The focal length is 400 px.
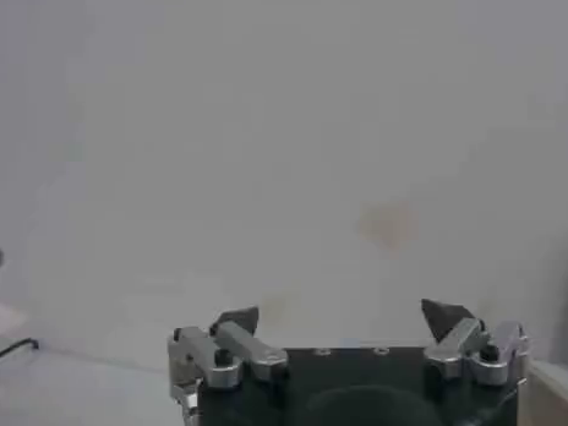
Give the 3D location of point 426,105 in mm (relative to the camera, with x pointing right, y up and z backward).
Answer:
(226, 169, -611)

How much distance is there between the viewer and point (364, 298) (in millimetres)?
642

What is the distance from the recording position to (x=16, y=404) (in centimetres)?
53.8

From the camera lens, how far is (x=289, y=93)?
0.624m

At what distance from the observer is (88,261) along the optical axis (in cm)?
66.6

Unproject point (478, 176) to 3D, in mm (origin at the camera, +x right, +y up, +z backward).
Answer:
(314, 58, -616)

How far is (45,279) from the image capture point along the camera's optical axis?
0.673 metres

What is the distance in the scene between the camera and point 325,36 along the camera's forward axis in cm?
61.2

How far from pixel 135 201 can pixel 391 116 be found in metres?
0.425

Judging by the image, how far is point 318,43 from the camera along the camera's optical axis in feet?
2.014

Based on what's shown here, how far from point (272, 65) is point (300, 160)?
15.2cm

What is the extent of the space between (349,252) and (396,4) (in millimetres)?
393

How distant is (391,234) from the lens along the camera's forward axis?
2.072ft

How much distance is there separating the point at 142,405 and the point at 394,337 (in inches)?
15.43

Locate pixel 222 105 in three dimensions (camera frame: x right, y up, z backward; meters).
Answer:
(-0.094, 0.166, -0.632)

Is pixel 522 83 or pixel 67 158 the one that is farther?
pixel 67 158

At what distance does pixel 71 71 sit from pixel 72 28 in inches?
2.51

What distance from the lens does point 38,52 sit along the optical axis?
2.125 feet

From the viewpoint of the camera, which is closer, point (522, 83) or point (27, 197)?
point (522, 83)

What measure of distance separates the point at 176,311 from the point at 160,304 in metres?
0.028
